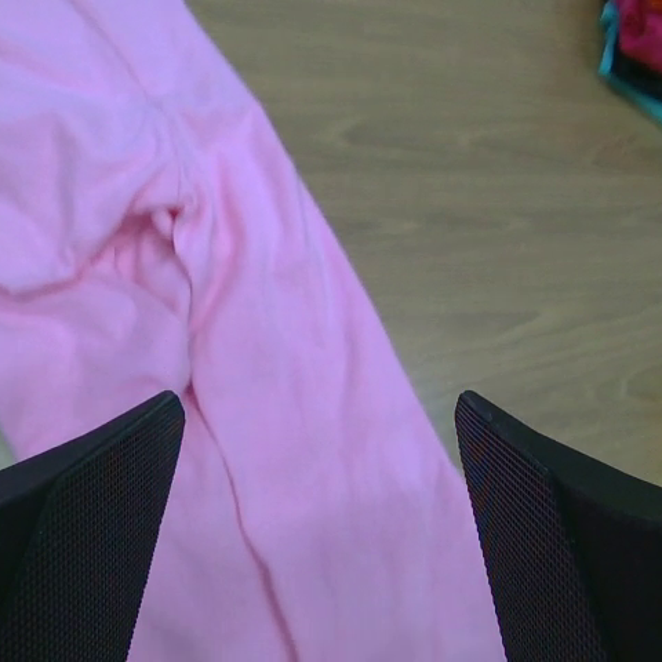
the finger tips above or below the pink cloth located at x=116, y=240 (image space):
below
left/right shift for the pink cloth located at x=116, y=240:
4.2 in left
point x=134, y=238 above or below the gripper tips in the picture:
above
